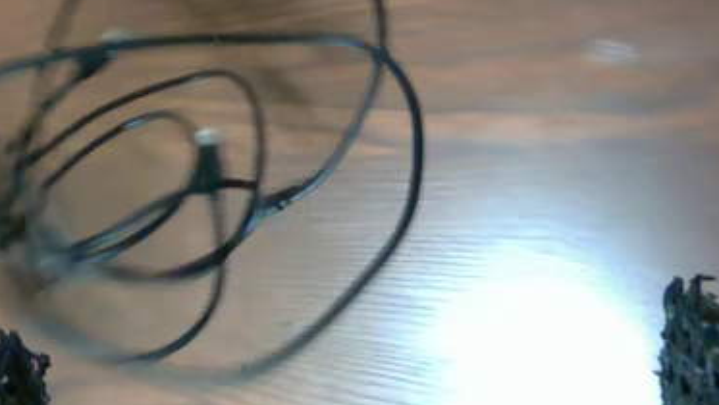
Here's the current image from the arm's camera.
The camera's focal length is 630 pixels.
Say the depth of the surface at [184, 257]. Give it in centimeters. about 44.0 centimeters
Say the depth of the surface at [675, 108]. Give it in centimeters. about 27.7 centimeters
Say the depth of the surface at [633, 243]. Give it in centimeters. about 30.1 centimeters
Say the depth of the surface at [475, 114]. Give it in centimeters. about 31.8 centimeters
Say the depth of the surface at [440, 236]. Give it in centimeters. about 34.5 centimeters
Say the depth of the surface at [629, 243]. Give it in centimeters. about 30.1 centimeters
Depth of the surface at [26, 338] from the viewer? Give it in centimeters. about 55.8 centimeters
